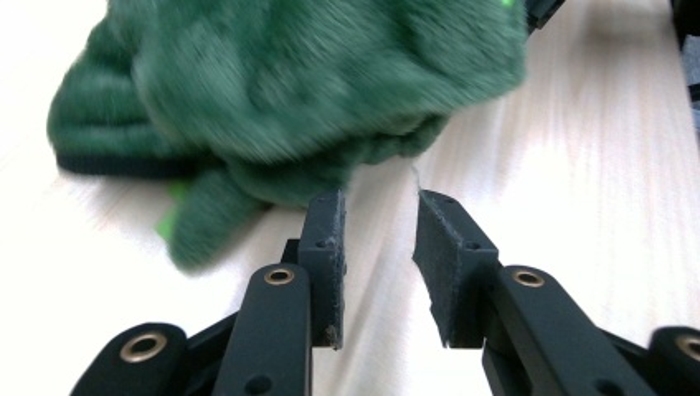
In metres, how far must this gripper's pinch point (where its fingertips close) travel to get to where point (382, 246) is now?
0.041

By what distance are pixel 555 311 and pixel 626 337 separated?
0.380 ft

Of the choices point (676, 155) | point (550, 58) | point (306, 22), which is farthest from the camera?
point (550, 58)

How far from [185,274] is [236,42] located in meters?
0.088

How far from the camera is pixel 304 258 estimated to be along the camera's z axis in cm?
7.5

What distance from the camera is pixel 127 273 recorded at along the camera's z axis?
0.452 ft

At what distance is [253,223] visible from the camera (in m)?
0.152

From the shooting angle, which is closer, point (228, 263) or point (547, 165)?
point (228, 263)

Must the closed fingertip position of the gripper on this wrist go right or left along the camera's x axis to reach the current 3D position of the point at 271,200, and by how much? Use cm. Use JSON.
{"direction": "left", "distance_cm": 4.1}

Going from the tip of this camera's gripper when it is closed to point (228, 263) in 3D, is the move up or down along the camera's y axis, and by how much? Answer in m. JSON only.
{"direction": "down", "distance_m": 0.019}

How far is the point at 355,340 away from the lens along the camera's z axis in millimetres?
133

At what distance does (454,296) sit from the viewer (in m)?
0.076

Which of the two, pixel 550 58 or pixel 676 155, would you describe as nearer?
pixel 676 155

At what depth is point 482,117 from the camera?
194 millimetres

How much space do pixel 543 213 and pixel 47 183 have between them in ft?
0.730

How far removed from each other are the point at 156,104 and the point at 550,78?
0.213m

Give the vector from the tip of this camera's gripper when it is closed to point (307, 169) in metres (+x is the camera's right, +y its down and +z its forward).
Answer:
(-0.026, -0.019, 0.025)

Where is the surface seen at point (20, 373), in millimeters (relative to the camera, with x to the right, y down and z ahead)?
(-110, 58, 119)

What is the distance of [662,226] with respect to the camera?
16.8 centimetres

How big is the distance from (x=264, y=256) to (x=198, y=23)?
87 mm

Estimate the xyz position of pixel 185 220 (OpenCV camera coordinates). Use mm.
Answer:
(-66, 9, 143)

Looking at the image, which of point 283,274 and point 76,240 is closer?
point 283,274

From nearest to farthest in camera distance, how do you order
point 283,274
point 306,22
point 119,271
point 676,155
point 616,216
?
point 283,274 → point 306,22 → point 119,271 → point 616,216 → point 676,155

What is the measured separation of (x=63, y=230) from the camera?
5.68 inches

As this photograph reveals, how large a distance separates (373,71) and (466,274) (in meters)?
0.070

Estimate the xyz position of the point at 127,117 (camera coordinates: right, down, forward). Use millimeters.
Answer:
(-82, -30, 132)

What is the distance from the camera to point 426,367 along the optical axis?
0.130 m
